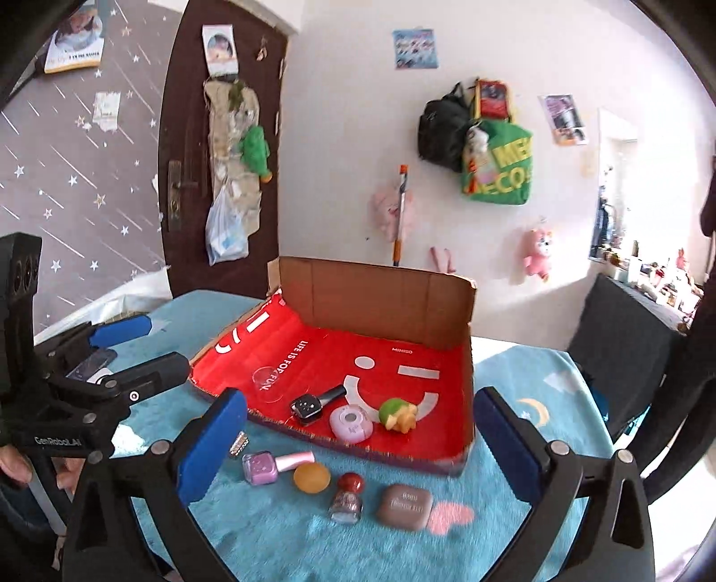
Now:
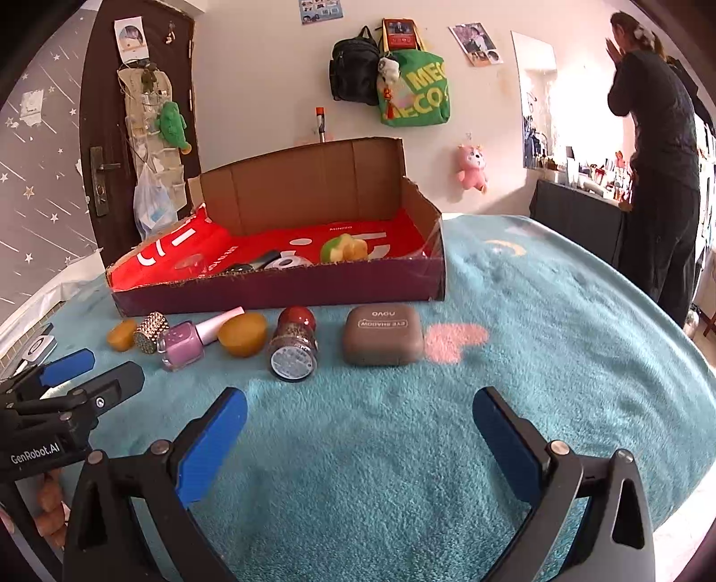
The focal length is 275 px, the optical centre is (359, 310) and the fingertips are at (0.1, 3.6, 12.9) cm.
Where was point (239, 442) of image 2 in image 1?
[302, 553]
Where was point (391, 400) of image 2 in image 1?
[396, 551]
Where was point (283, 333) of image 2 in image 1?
[342, 501]
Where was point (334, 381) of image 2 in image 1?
[367, 531]
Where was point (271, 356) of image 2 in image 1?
[332, 512]
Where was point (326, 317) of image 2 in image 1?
[371, 474]
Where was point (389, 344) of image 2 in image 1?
[405, 522]
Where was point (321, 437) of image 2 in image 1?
[352, 563]
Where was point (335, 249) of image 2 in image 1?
[392, 415]
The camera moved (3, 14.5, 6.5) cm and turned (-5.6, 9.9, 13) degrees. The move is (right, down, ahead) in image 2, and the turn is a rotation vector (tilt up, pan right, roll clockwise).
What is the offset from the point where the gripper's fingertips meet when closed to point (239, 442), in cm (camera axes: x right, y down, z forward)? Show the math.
Match in image 1: (302, 553)
Lens distortion: too large to triangulate
Estimated depth ≈ 12.0 cm
Right of the camera ≈ -6.2 cm
Down from the camera ≈ 6.8 cm
Offset = (right, down, depth) - fingertips = (-6.2, 6.8, 12.0) - (0.1, 3.6, 12.9) = (-6.3, 3.2, -0.9) cm
Between the fingers? no
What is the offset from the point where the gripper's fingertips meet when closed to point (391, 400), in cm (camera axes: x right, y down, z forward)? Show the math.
Match in image 1: (396, 551)
Lens distortion: too large to triangulate
Estimated depth ≈ 13.9 cm
Right of the camera ≈ 1.7 cm
Down from the camera ≈ 4.7 cm
Offset = (right, down, depth) - fingertips = (1.7, 4.7, 13.9) - (0.1, 3.6, 12.9) = (1.6, 1.1, 1.0) cm
Between the fingers? maybe
